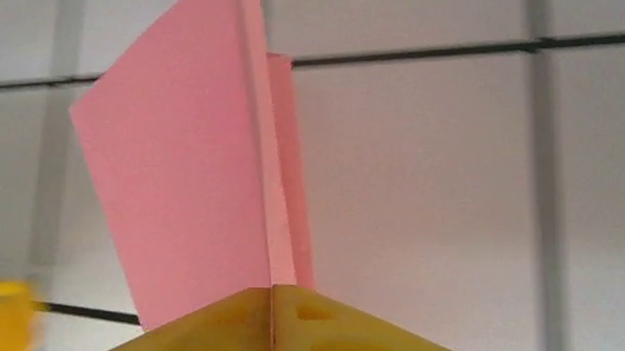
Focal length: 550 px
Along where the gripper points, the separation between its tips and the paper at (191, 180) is 5 inches.
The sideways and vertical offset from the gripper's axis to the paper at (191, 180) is 1 inch left and 2 inches down.
